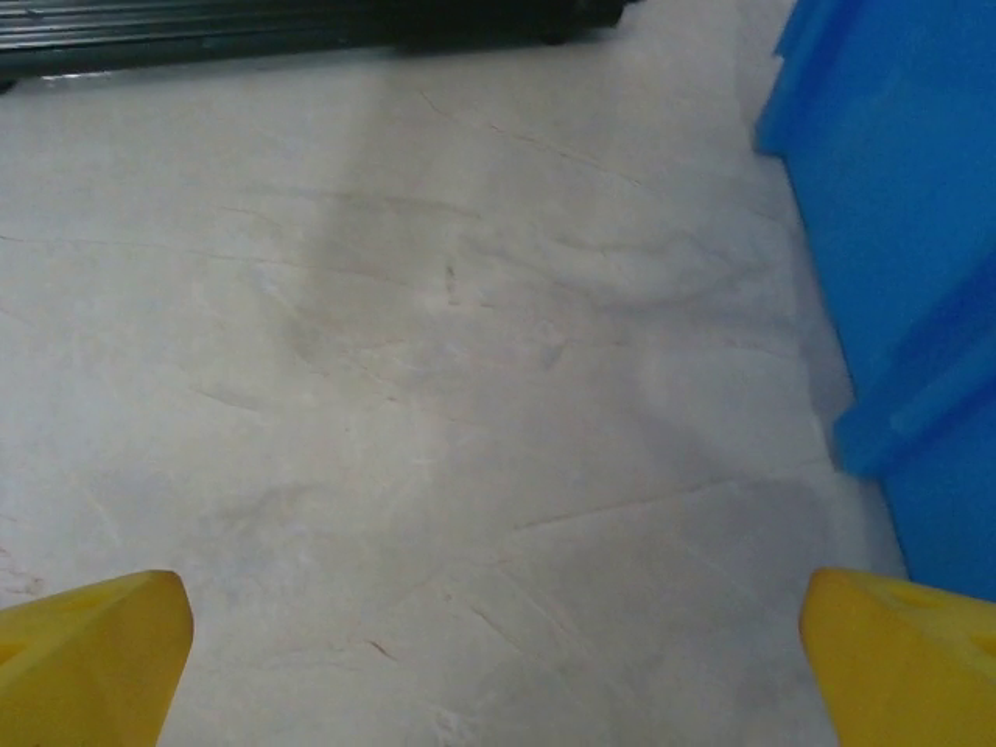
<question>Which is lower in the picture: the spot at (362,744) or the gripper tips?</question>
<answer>the spot at (362,744)</answer>
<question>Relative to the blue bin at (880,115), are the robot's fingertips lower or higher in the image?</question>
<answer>lower</answer>
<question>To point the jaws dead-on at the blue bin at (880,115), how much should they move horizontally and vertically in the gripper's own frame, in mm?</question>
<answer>right by 107 mm and up by 64 mm</answer>
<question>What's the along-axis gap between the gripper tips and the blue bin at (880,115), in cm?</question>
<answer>11.3 cm</answer>
